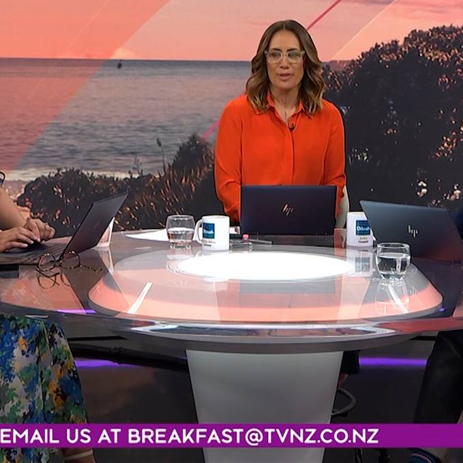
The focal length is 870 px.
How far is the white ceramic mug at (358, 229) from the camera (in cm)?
277.5
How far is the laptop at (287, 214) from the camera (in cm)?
300.0
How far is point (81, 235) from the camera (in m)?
2.572
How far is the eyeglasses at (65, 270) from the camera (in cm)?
239.3
